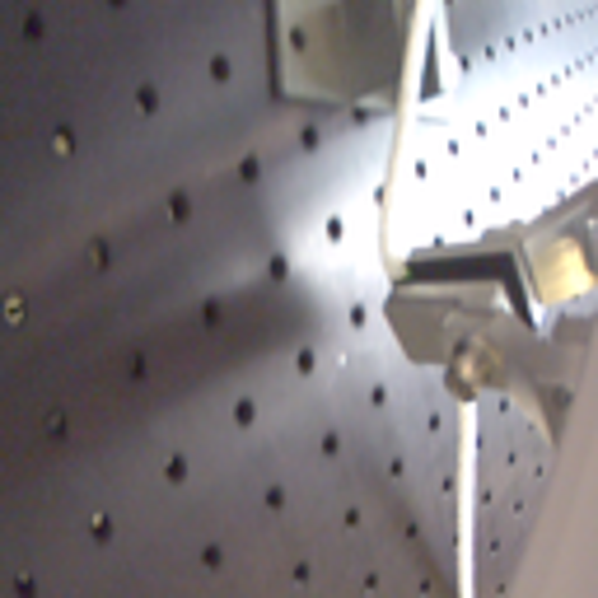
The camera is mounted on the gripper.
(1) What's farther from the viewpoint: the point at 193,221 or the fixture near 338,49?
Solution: The fixture near 338,49.
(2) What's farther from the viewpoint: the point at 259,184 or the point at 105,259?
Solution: The point at 259,184.
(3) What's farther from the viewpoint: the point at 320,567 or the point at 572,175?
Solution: The point at 572,175.
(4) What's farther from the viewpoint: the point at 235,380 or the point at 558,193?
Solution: The point at 558,193.
